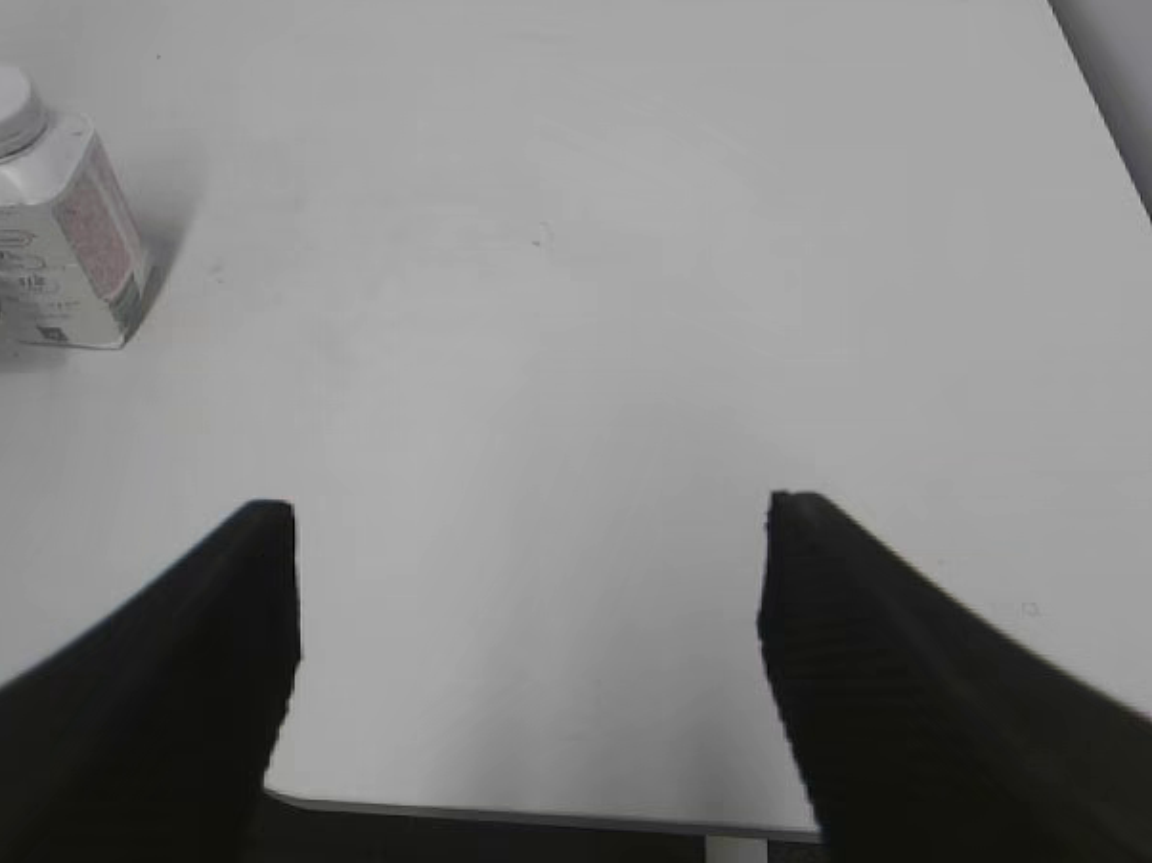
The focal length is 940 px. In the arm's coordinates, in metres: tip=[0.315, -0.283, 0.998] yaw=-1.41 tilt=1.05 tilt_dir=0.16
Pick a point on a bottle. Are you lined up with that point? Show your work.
Bottle: at (43, 234)
Spot straight below the gripper: below the image
Gap right in the image ≈ -0.188 m
Gap up in the image ≈ 0.216 m
Image right, in the arm's axes = (cos(yaw), sin(yaw)) = (cos(-1.41), sin(-1.41)) = (0.160, -0.987)
Image up, in the arm's axes = (-sin(yaw), cos(yaw)) = (0.987, 0.160)
Move = gap right × image right + gap up × image up = -0.188 × (0.160, -0.987) + 0.216 × (0.987, 0.160) = (0.183, 0.220) m
New position = tip + move = (0.315, -0.283) + (0.183, 0.220) = (0.498, -0.063) m
Length of the move = √(0.183² + 0.220²) = 0.286 m
Lined up (within 0.02 m)? 0.286 ≥ 0.02, so no
